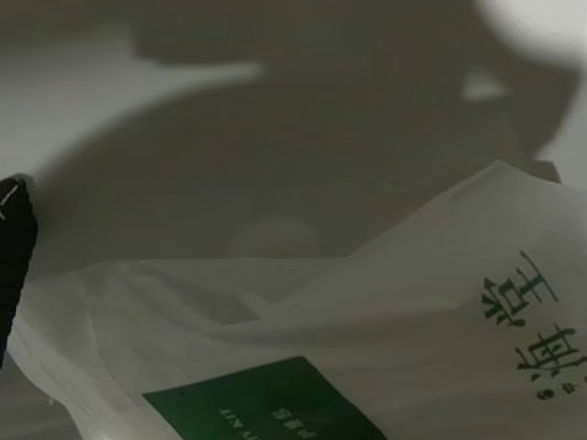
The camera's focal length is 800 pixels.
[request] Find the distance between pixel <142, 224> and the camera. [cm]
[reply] about 13.1 cm
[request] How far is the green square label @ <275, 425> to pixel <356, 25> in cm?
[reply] about 5.8 cm
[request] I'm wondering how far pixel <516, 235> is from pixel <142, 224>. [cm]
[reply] about 5.9 cm
